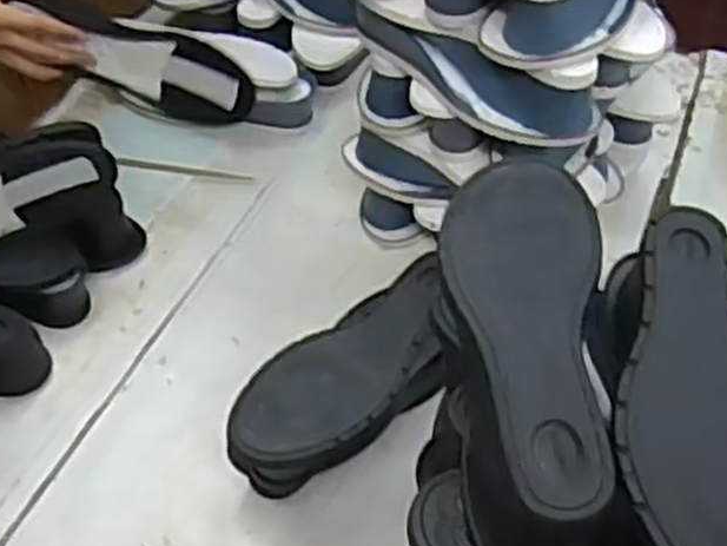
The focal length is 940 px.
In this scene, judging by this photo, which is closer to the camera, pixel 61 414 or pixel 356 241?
pixel 61 414

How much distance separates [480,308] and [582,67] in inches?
13.40

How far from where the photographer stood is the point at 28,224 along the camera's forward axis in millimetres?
904

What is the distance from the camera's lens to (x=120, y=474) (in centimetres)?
82.3

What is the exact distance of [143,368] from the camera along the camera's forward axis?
2.948 feet

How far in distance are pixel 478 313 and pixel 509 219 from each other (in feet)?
0.22

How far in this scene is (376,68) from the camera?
90.5 centimetres

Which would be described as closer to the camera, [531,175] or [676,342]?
[676,342]

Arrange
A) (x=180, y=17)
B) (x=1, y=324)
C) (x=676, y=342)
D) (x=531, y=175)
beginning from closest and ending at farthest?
(x=676, y=342)
(x=531, y=175)
(x=1, y=324)
(x=180, y=17)

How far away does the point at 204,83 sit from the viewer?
97.6 centimetres

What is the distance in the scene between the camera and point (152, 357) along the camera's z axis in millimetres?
909

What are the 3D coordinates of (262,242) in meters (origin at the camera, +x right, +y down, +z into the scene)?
(-0.104, -0.033, 0.998)

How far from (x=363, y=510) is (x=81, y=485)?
9.28 inches

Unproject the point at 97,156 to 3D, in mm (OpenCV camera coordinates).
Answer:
(-240, -107, 884)

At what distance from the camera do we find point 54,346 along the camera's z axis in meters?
0.92

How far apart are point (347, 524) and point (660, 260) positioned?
389 mm

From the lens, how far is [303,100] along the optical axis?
3.611 ft

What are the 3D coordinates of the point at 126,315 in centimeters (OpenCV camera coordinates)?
(-22.8, 4.1, 94.4)

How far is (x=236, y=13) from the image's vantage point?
1.17 meters

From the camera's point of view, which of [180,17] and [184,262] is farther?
[180,17]

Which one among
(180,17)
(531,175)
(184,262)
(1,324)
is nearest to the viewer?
(531,175)

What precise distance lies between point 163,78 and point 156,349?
0.921 feet

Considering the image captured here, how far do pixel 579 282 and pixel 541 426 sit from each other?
0.323 feet
